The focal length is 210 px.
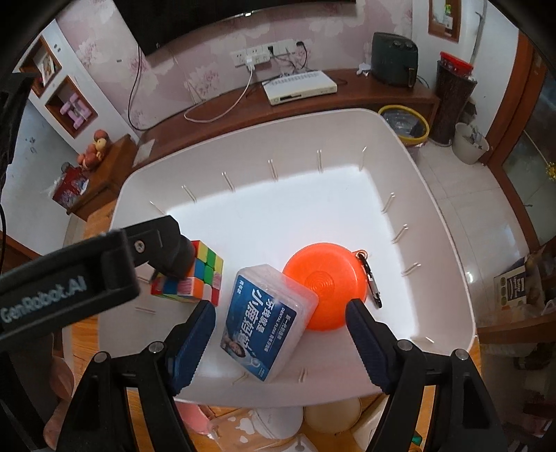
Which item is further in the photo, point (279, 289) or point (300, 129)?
point (300, 129)

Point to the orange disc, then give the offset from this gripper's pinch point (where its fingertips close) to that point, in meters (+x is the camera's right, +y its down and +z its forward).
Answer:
[325,278], offset (0.034, -0.010, 0.037)

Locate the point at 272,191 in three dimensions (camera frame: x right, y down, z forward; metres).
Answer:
(-0.011, -0.069, 0.263)

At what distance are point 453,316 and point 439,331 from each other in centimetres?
2.3

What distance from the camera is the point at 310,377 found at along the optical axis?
0.154m

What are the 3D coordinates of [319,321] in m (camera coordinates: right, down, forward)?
(0.031, 0.060, 0.162)

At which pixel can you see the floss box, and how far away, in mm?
[268,320], 141 mm

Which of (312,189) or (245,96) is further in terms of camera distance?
(245,96)

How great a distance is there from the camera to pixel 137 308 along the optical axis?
7.90 inches

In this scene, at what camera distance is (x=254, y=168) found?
0.246m

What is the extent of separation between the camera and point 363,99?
0.758 metres

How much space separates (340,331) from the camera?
0.186 m

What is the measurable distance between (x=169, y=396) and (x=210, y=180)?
249 mm

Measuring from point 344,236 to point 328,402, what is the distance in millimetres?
166

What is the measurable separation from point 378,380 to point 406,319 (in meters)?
0.147

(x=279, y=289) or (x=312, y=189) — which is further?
(x=312, y=189)

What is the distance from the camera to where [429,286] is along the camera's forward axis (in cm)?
14.9

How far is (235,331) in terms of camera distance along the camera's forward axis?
0.525ft

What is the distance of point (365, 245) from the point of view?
0.215 metres
